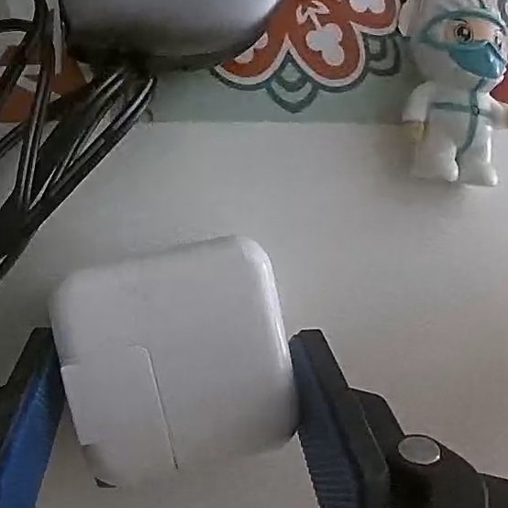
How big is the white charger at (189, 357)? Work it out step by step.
Physical span ≈ 4.2 cm
Edges: (65, 387), (285, 334)
Span in pixels = √((285 − 65)² + (387 − 334)²) = 226 px
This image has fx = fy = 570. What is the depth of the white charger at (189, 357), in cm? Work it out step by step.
Depth = focal length × physical span ÷ span in pixels = 570 × 4.2 ÷ 226 = 10.6 cm
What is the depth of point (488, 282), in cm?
14.0
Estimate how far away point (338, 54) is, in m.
0.143
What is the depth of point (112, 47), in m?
0.116
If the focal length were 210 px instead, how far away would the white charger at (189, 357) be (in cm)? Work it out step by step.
Depth = focal length × physical span ÷ span in pixels = 210 × 4.2 ÷ 226 = 3.9 cm
